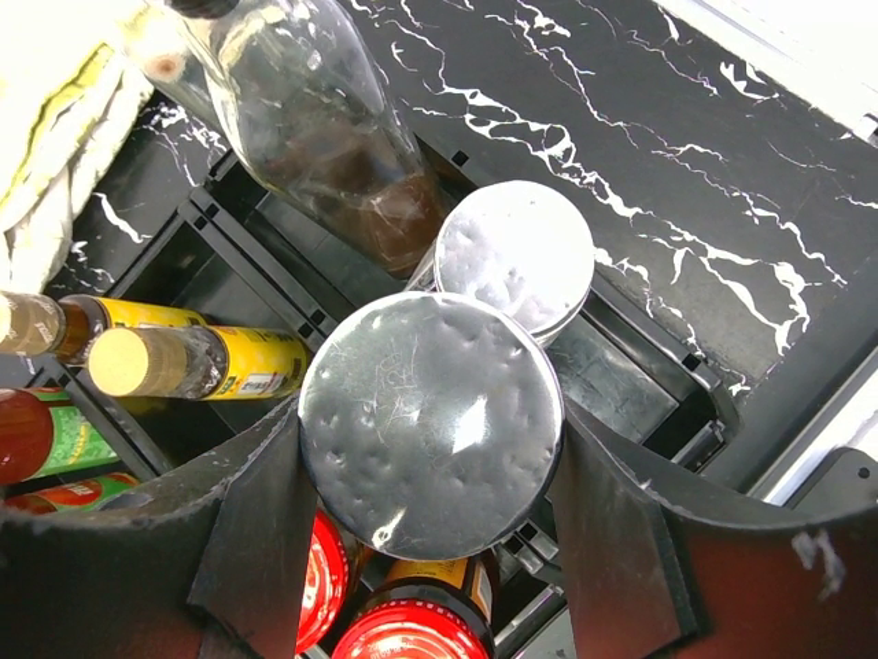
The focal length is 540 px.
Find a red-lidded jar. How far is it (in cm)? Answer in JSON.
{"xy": [431, 610], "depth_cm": 20.8}
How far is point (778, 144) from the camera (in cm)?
32.8
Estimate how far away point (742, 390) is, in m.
0.322
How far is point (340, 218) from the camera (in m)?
0.233
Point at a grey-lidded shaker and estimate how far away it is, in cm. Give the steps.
Pixel: (431, 411)
Edge pixels: (431, 294), (431, 559)
Size in the image = 559 - 294 = 265 px
Real size ≈ 5.6 cm
Depth = focal length · real size / size in the image = 540 · 5.6 / 265 = 11.4 cm
